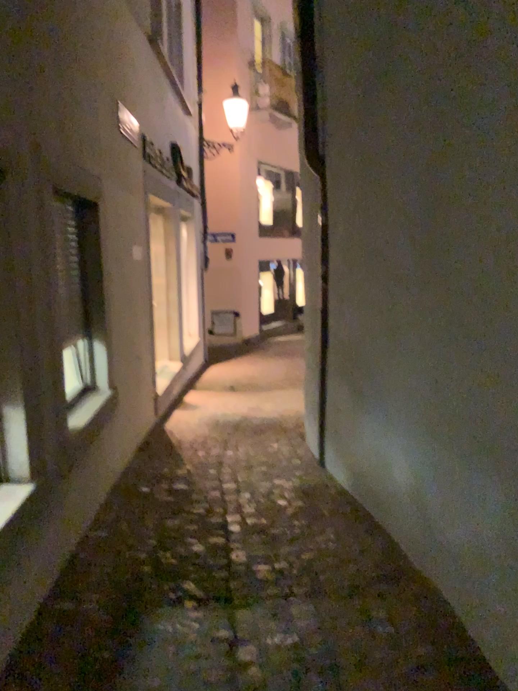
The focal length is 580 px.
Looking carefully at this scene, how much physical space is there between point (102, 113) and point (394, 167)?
6.10ft

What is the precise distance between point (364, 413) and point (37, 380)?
185 centimetres

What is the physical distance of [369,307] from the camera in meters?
3.16

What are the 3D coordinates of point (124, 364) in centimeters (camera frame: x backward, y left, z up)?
(-388, 90, -18)

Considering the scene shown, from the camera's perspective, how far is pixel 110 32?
150 inches

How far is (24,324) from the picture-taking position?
213 cm

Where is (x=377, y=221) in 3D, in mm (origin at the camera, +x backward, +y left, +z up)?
(-2924, -608, 591)

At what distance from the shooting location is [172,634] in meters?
2.20

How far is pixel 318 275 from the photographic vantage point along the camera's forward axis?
13.7ft

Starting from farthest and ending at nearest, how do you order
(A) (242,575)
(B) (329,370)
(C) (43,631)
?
1. (B) (329,370)
2. (A) (242,575)
3. (C) (43,631)

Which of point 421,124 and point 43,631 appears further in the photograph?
point 421,124

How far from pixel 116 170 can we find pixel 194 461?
7.31 ft

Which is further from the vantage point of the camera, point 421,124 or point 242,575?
point 242,575

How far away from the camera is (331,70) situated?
11.0ft

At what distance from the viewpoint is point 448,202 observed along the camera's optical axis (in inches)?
85.4

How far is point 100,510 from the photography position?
130 inches

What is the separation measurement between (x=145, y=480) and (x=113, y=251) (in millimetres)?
1563

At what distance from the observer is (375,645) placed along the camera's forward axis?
210 cm

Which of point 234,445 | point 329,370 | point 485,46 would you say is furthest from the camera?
point 234,445

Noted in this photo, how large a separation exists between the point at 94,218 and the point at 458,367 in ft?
7.55

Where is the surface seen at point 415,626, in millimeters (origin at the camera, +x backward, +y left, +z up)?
(-2197, -601, -1099)

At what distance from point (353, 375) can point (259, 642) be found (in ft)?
5.64

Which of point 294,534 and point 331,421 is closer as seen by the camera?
point 294,534
